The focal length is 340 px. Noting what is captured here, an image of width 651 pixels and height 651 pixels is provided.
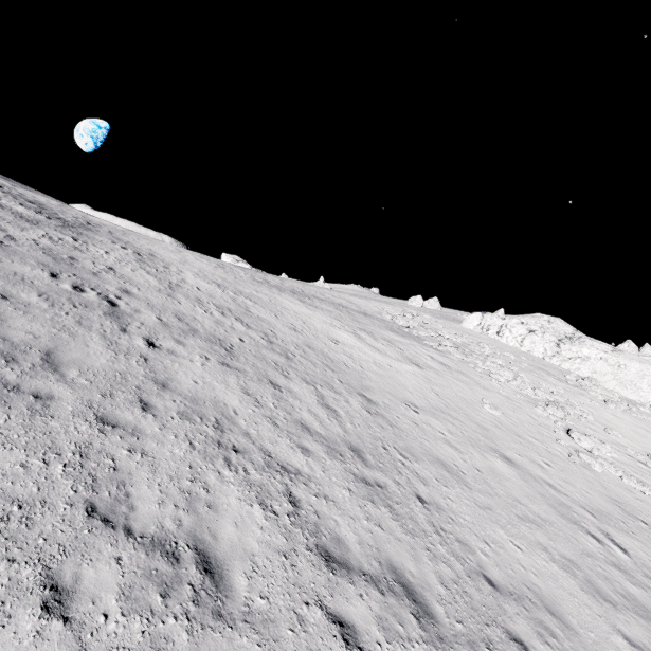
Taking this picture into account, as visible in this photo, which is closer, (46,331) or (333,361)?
(46,331)

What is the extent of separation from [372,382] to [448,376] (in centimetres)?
797

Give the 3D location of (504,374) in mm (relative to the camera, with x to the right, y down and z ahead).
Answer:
(13776, 3762, 25949)

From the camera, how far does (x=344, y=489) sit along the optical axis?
28.3ft

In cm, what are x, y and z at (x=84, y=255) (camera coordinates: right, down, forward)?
(-1164, -336, 1643)

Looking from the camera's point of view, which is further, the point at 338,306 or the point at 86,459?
the point at 338,306

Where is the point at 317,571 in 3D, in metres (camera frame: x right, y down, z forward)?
(-0.15, 4.47, 6.20)

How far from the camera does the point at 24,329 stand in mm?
8545

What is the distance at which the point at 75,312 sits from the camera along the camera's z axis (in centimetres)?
1050

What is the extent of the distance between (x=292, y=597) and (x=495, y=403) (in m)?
18.4

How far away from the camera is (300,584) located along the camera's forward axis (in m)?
5.81

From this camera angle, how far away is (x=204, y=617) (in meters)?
4.72

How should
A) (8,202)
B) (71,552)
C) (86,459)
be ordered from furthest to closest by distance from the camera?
(8,202)
(86,459)
(71,552)

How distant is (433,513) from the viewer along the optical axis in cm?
936

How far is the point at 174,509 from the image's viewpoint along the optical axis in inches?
234

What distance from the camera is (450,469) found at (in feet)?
39.5

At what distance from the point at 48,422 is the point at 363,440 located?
8.39 metres

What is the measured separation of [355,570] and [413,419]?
28.2 feet

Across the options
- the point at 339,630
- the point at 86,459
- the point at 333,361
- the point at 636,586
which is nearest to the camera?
the point at 339,630

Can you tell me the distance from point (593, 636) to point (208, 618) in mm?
9077

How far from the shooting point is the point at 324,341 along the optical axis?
1995cm

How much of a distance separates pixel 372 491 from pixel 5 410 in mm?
8084

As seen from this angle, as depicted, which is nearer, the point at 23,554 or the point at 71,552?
the point at 23,554
